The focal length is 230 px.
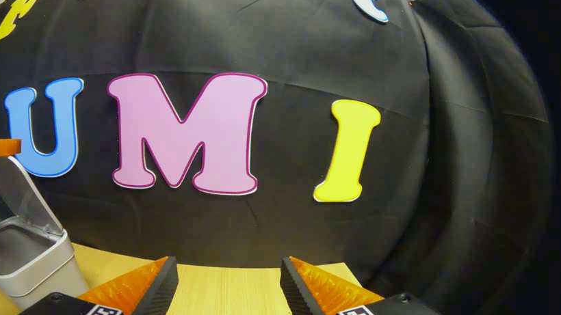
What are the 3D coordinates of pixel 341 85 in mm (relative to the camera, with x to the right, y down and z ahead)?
(152, -189, 472)

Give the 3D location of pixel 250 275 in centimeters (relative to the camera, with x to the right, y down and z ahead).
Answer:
(-6.9, 39.4, 55.2)

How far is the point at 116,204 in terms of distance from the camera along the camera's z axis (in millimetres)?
399

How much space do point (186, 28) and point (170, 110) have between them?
0.21 meters

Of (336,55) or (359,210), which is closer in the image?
(336,55)

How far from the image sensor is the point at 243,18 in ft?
1.25

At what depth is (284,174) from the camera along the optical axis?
0.48 m

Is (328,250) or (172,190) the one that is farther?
(328,250)

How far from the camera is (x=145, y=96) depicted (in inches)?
13.99

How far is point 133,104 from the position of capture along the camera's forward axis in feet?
1.15

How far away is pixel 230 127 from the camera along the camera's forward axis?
42.0 centimetres

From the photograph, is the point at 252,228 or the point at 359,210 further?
the point at 359,210

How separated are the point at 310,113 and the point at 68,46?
24.22 inches

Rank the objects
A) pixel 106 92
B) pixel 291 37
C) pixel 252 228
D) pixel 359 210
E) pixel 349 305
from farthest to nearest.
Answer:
1. pixel 359 210
2. pixel 252 228
3. pixel 291 37
4. pixel 106 92
5. pixel 349 305

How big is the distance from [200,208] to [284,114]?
302mm

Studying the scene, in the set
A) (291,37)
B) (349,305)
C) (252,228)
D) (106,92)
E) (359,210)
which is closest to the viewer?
(349,305)

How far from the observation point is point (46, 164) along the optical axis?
0.983 ft

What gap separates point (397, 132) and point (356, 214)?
0.937 feet

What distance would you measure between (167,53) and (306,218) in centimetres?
54.6

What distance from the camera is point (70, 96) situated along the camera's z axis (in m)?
0.29

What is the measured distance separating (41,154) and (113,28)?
16.01 inches

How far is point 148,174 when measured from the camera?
0.40 meters

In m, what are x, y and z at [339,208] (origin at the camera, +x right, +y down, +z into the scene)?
(0.164, 0.147, 0.553)
